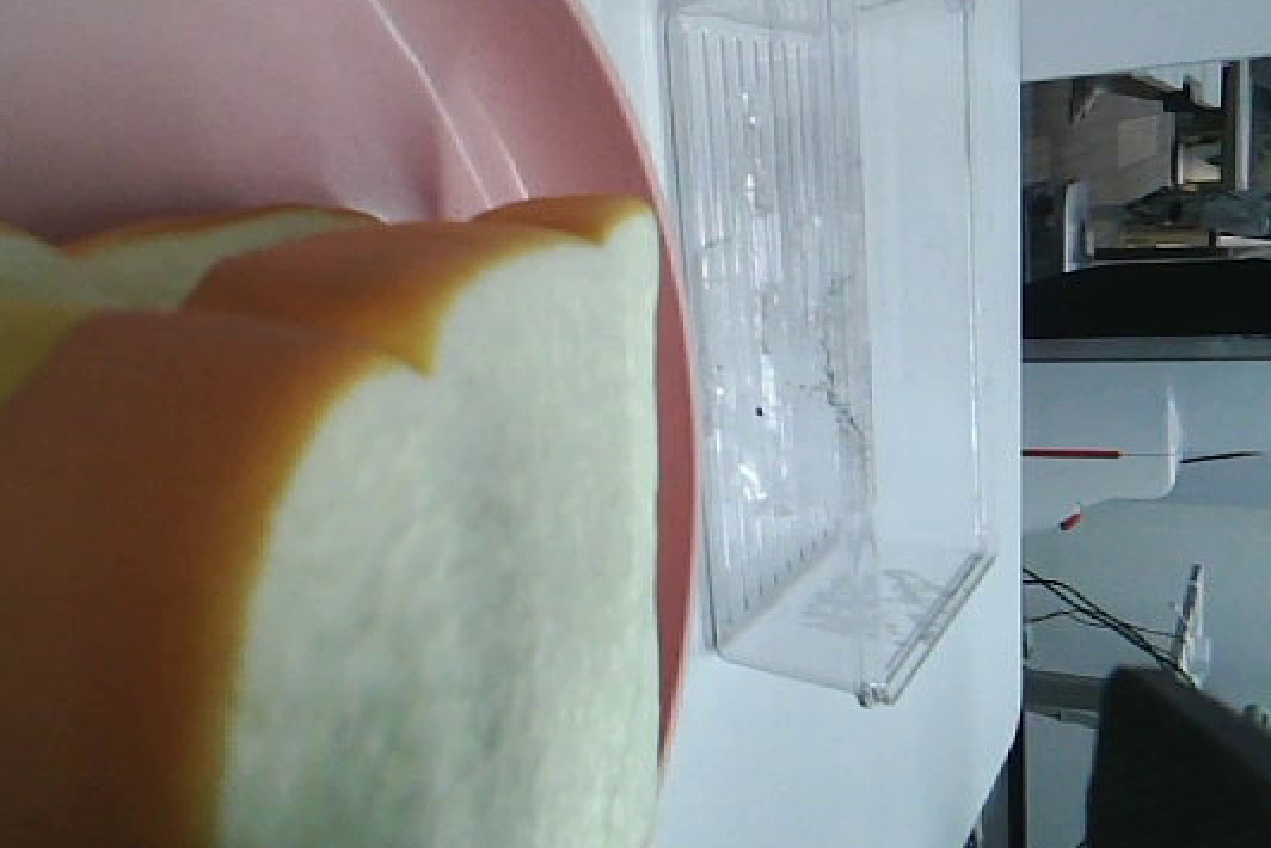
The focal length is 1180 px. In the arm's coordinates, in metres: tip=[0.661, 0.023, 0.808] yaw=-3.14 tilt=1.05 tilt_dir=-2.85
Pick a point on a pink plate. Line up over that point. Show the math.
Pink plate: pixel (113, 75)
Going straight down, the gripper lands at: (142, 633)
Error right in the picture ≈ -0.001 m
Error up in the picture ≈ 0.073 m
Picture right, in the arm's axes = (cos(yaw), sin(yaw)) = (cos(-3.14), sin(-3.14)) = (-1.000, -0.002)
Picture up, in the arm's axes = (-sin(yaw), cos(yaw)) = (0.002, -1.000)
Move = error right · picture right + error up · picture up = -0.001 · (-1.000, -0.002) + 0.073 · (0.002, -1.000) = (0.001, -0.073) m
Goal = tip + move = (0.661, 0.023) + (0.001, -0.073) = (0.662, -0.050) m
Distance to move = √(0.001² + (-0.073)²) = 0.073 m
Lined up already (within 0.02 m)? 0.073 ≥ 0.02, so no
